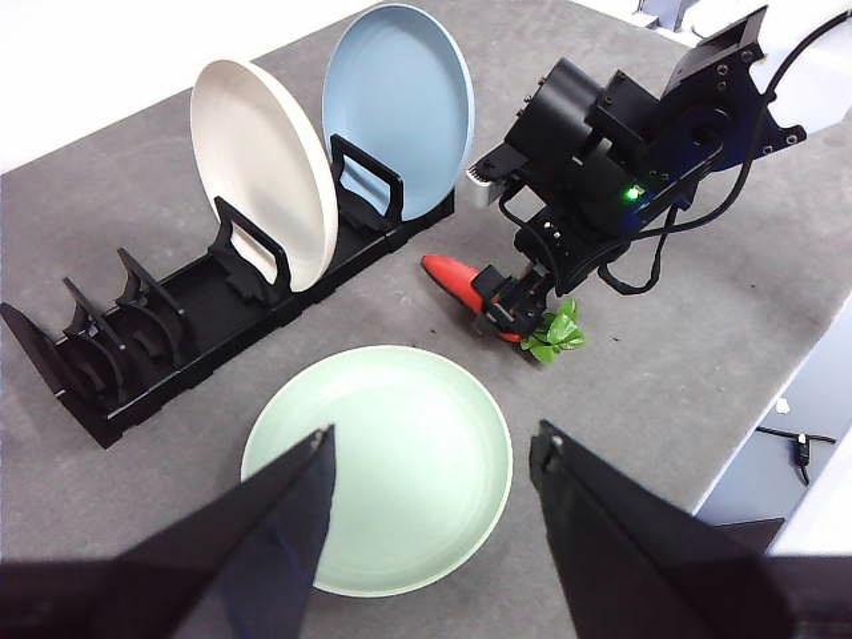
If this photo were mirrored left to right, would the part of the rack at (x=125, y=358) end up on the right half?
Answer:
Yes.
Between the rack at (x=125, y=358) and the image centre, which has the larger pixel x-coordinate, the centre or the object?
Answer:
The centre.
